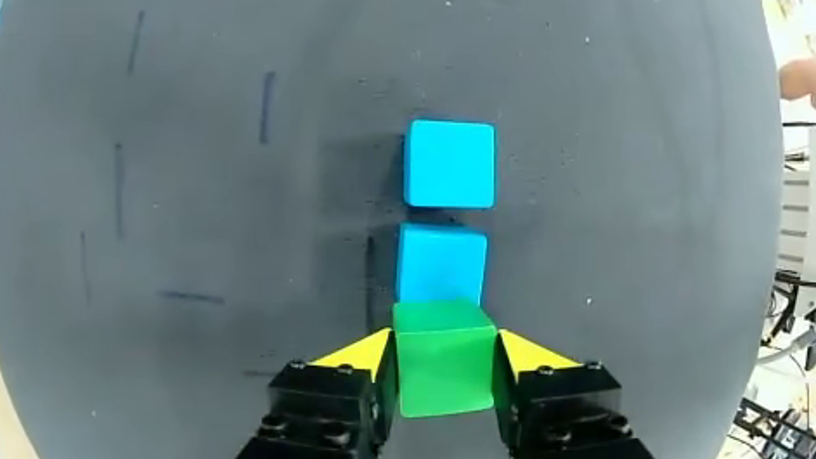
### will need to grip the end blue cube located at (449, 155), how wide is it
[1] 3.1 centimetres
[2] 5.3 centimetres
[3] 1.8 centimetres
1

